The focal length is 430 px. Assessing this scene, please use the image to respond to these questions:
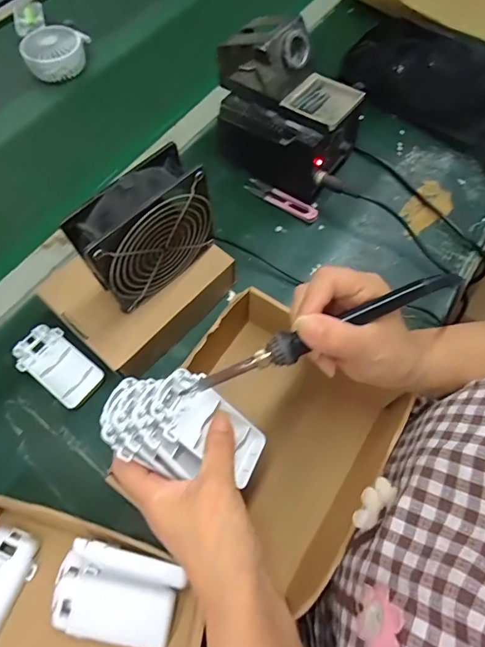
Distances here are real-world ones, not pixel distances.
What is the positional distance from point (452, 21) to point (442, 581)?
1218 millimetres

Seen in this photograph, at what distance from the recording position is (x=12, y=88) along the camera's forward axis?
2.228 feet

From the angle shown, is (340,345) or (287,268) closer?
(340,345)

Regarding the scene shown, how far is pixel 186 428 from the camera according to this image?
322 mm

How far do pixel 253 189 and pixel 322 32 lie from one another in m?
0.41

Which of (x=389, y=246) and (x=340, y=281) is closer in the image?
(x=340, y=281)

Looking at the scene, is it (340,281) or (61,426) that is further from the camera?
(61,426)

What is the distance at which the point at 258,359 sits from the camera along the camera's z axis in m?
0.30

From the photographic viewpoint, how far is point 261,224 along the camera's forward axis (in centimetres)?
52.7

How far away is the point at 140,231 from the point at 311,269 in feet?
0.74

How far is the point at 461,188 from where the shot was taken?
1.810ft

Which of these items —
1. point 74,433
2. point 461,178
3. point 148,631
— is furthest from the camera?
point 461,178

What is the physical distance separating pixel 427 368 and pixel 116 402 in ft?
0.79

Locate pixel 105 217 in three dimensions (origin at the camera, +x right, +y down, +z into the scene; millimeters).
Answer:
(-109, -85, 338)

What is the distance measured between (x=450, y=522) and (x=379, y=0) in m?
0.78

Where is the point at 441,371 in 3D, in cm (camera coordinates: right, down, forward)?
(16.0, 3.8, 35.1)

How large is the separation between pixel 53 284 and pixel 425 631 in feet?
1.33

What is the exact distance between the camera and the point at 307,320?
0.937 ft

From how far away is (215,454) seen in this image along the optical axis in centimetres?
30.9

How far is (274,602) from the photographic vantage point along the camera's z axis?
0.966 ft

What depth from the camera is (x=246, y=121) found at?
494mm

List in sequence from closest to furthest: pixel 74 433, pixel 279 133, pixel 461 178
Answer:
pixel 74 433 → pixel 279 133 → pixel 461 178

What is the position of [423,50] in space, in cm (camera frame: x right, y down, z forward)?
(24.0, -36.2, 54.7)
